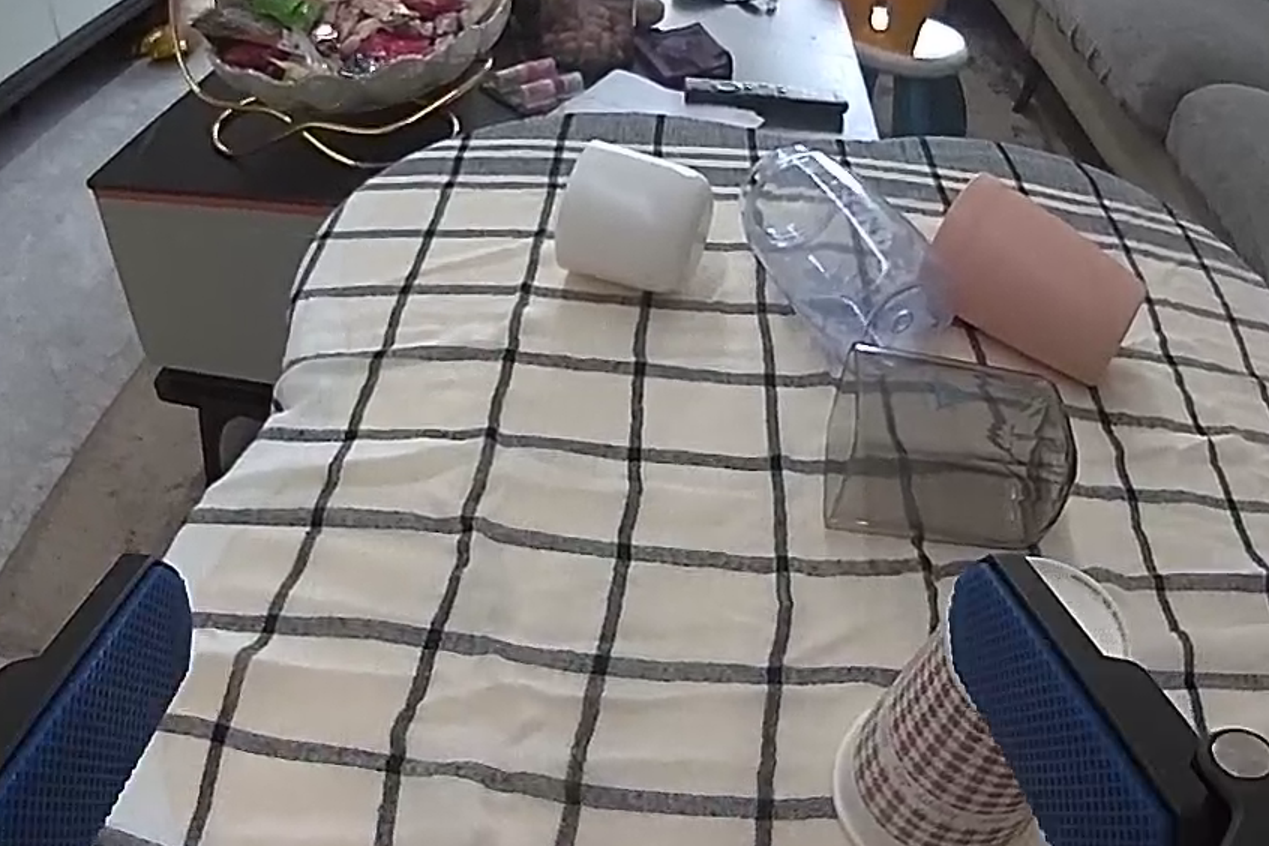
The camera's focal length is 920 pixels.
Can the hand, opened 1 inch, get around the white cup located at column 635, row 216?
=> No
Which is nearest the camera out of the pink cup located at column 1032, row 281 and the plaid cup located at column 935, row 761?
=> The plaid cup
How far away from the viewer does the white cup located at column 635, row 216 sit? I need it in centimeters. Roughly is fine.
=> 44 centimeters
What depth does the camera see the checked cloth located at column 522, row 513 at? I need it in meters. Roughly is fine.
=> 0.36 meters
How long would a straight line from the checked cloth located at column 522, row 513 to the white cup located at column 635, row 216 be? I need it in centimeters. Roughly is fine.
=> 16 centimeters
